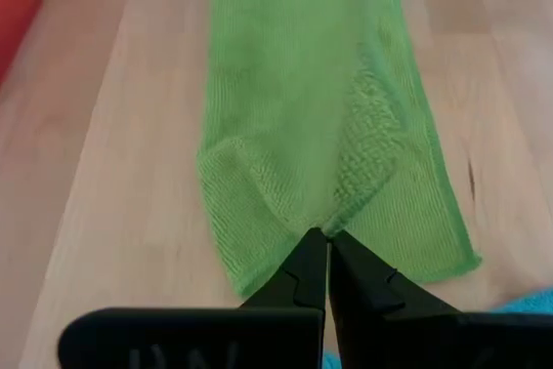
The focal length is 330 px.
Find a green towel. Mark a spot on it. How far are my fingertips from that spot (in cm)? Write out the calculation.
Where the fingertips would meet: pixel (326, 245), depth ≈ 11.0 cm
Green towel: pixel (318, 155), depth ≈ 21.2 cm
Ahead = object depth - fingertip depth = 21.2 - 11.0 = 10.2 cm
Right of the fingertips ≈ 0.5 cm
Down from the fingertips ≈ -4.0 cm
Distance = sqrt(ahead^2 + right^2 + down^2) = sqrt(10.2^2 + 0.5^2 + (-4.0)^2) = 11.0 cm
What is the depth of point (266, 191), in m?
0.202
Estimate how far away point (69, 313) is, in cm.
17.0
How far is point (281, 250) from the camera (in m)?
0.187
